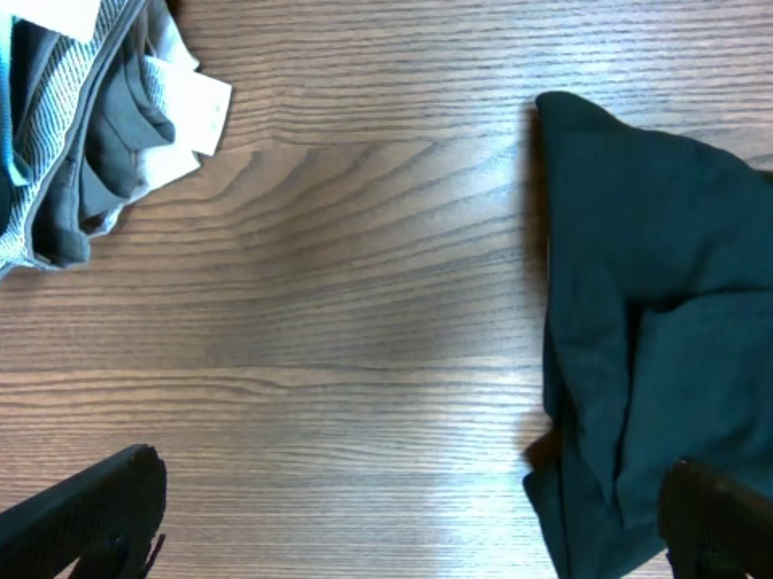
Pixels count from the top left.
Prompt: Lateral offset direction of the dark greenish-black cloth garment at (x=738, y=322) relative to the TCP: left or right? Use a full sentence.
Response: For alignment with the dark greenish-black cloth garment at (x=738, y=322), the direction of travel is right.

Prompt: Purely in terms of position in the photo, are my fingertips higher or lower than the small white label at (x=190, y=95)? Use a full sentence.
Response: In the photo, the fingertips appear lower than the small white label at (x=190, y=95).

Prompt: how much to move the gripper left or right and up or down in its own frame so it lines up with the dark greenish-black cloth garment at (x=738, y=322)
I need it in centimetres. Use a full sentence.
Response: The sideways and vertical offset from the gripper's axis to the dark greenish-black cloth garment at (x=738, y=322) is 16.6 centimetres to the right and 6.0 centimetres down.

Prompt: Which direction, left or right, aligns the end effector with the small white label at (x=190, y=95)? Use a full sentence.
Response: The side of the gripper that the small white label at (x=190, y=95) is on is the left.

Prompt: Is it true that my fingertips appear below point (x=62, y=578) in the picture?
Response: No.

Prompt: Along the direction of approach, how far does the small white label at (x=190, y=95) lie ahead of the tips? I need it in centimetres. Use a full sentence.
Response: The forward offset of the small white label at (x=190, y=95) from the gripper's fingertips along the gripper's pointing direction is 20.1 centimetres.

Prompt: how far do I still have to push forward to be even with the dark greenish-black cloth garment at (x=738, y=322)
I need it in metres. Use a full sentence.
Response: Projected onto the approach axis, the distance from the fingertips to the dark greenish-black cloth garment at (x=738, y=322) comes to 0.162 metres.

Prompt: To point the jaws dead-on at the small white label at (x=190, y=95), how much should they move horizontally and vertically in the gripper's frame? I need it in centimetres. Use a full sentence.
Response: To line the gripper up with the small white label at (x=190, y=95) in its own frame, it should move 11.0 centimetres to the left and 4.6 centimetres up.

